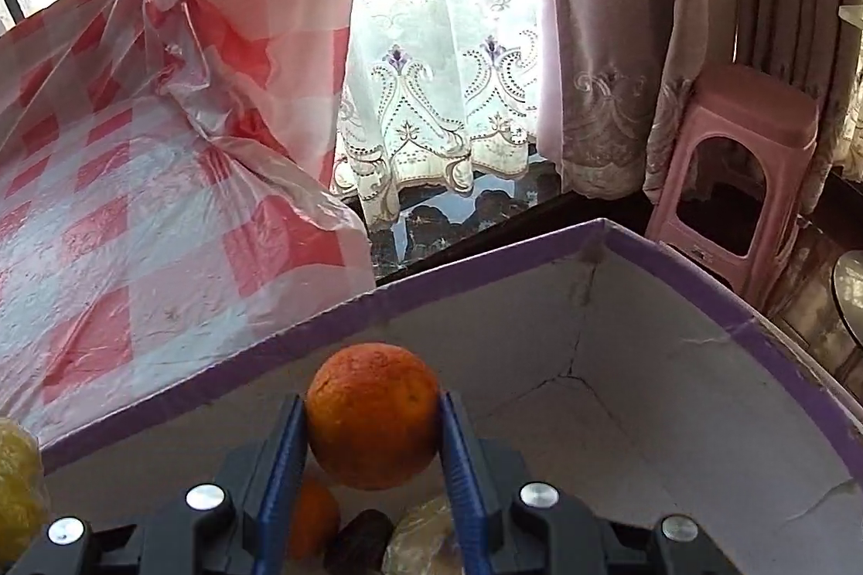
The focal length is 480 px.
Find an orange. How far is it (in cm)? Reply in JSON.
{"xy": [374, 411], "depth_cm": 10.8}
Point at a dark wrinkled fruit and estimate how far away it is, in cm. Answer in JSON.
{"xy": [357, 551], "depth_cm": 19.0}
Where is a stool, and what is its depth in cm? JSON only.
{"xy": [744, 104], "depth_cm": 63.3}
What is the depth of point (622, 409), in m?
0.22
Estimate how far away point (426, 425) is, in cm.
11.1
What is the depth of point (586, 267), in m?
0.20
